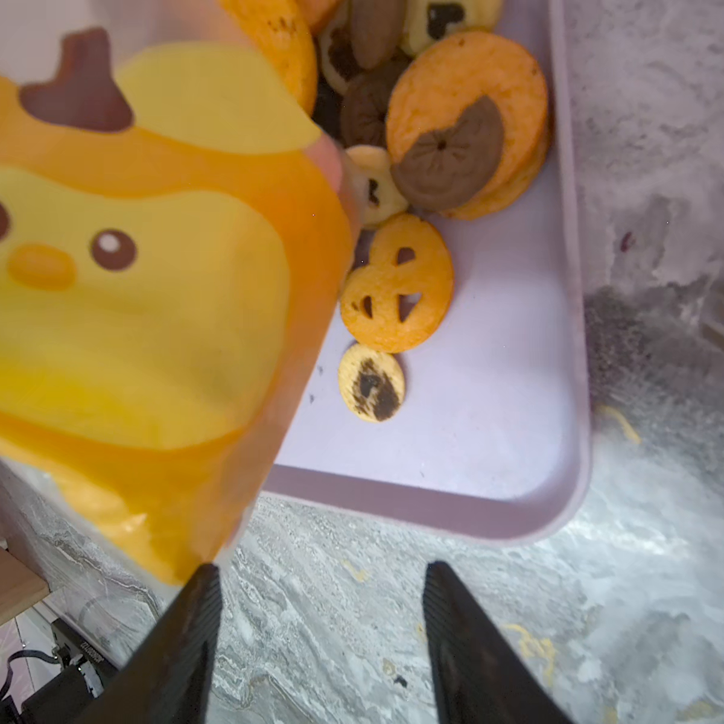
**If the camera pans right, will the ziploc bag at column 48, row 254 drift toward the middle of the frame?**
no

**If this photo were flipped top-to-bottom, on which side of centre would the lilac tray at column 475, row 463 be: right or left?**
right

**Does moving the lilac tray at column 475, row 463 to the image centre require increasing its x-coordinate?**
no

